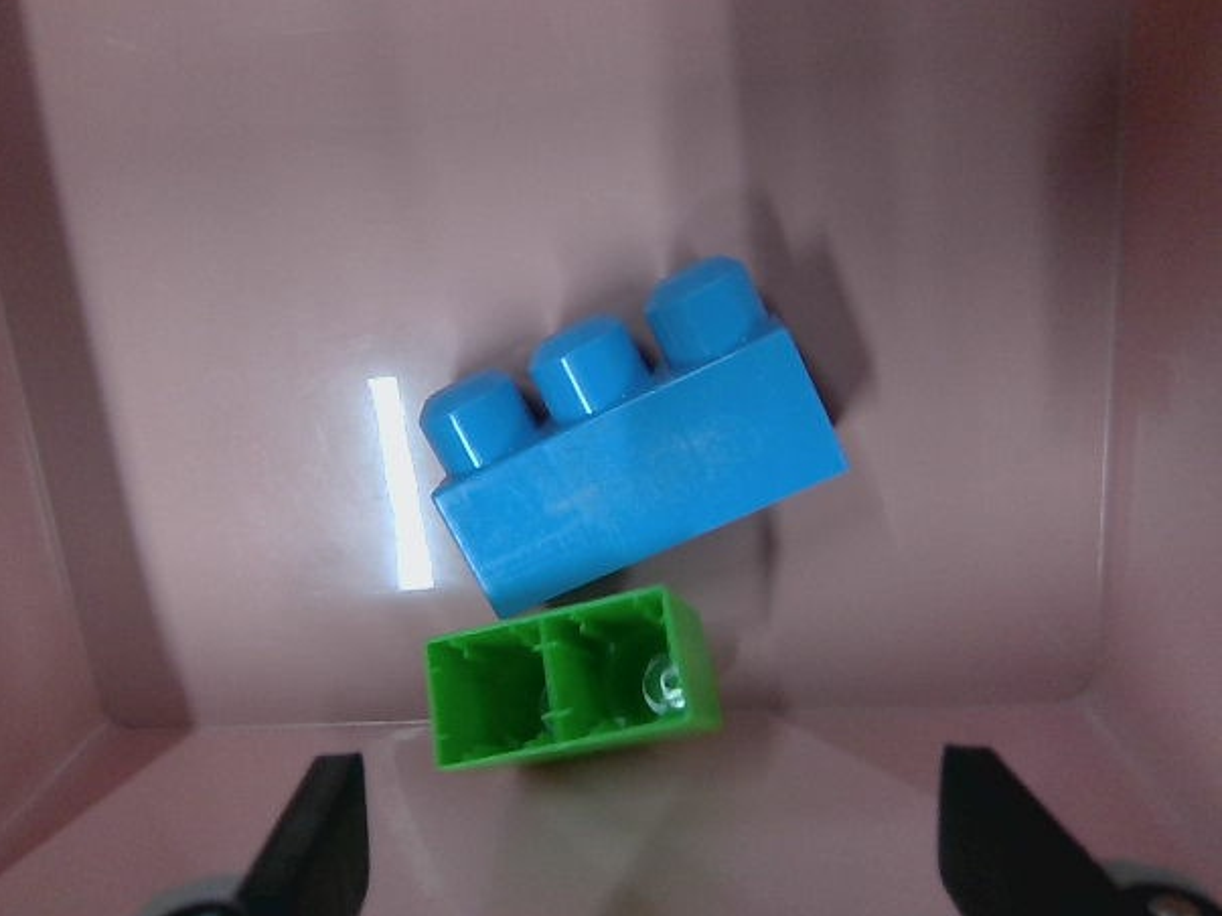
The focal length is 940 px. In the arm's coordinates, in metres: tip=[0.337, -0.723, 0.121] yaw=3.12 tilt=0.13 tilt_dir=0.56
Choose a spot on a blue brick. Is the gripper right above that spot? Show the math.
Blue brick: pixel (643, 461)
Spot straight below the gripper: (657, 609)
Error right in the image ≈ -0.003 m
Error up in the image ≈ 0.037 m
Image right, in the arm's axes = (cos(yaw), sin(yaw)) = (cos(3.12), sin(3.12)) = (-1.000, 0.022)
Image up, in the arm's axes = (-sin(yaw), cos(yaw)) = (-0.022, -1.000)
Move = error right × image right + error up × image up = -0.003 × (-1.000, 0.022) + 0.037 × (-0.022, -1.000) = (0.002, -0.037) m
New position = tip + move = (0.337, -0.723) + (0.002, -0.037) = (0.339, -0.760) m
Distance to move = √(0.002² + (-0.037)²) = 0.037 m
Lined up (within 0.02 m)? 0.037 ≥ 0.02, so no
